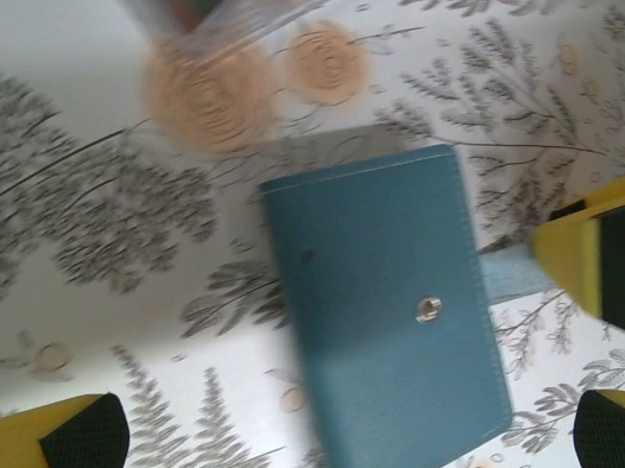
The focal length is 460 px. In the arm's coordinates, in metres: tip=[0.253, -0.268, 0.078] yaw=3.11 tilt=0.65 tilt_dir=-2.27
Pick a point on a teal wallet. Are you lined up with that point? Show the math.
Teal wallet: pixel (374, 246)
Spot straight below the gripper: (265, 356)
Offset right in the image ≈ 0.029 m
Offset up in the image ≈ 0.036 m
Image right, in the arm's axes = (cos(yaw), sin(yaw)) = (cos(3.11), sin(3.11)) = (-1.000, 0.032)
Image up, in the arm's axes = (-sin(yaw), cos(yaw)) = (-0.032, -1.000)
Move = offset right × image right + offset up × image up = 0.029 × (-1.000, 0.032) + 0.036 × (-0.032, -1.000) = (-0.030, -0.035) m
Goal = tip + move = (0.253, -0.268) + (-0.030, -0.035) = (0.223, -0.303) m
Distance to move = √((-0.030)² + (-0.035)²) = 0.046 m
Lined up (within 0.02 m)? 0.046 ≥ 0.02, so no
